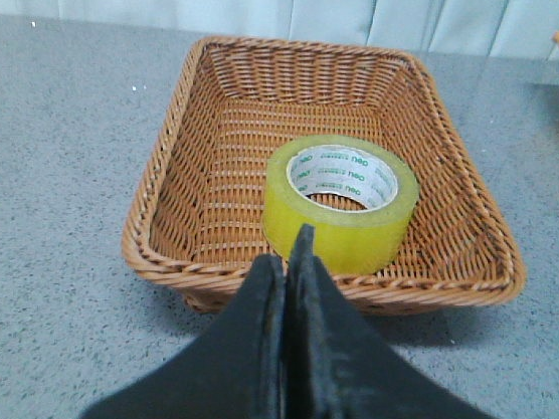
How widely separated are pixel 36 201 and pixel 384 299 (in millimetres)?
287

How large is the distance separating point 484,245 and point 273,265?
25.6 cm

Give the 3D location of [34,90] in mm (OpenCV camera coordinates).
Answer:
(-260, -126, 528)

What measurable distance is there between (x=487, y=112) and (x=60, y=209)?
478 millimetres

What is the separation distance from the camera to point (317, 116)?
522 mm

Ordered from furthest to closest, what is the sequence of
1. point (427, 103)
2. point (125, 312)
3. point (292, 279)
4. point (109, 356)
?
point (427, 103)
point (125, 312)
point (109, 356)
point (292, 279)

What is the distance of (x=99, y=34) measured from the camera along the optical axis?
0.652 meters

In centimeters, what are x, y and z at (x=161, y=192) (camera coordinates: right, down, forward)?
(-8.0, -1.2, 33.5)

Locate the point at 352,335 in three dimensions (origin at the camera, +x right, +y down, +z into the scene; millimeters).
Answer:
(11, 20, 78)

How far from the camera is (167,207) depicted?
1.112 feet

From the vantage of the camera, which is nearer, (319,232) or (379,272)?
(319,232)

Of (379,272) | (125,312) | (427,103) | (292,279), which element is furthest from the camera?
(427,103)

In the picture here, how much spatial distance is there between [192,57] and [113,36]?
0.764 ft

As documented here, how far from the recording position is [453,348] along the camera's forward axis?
327 mm

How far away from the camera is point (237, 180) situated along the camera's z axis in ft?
1.397

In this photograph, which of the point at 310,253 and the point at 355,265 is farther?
the point at 355,265

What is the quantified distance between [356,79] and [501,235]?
27.5cm

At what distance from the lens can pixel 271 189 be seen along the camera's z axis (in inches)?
13.19

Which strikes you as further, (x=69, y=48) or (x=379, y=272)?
(x=69, y=48)

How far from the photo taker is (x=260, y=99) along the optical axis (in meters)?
0.535

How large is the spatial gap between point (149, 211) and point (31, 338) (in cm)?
10.4

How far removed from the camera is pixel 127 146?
467 millimetres

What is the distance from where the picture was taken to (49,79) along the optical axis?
0.548 meters
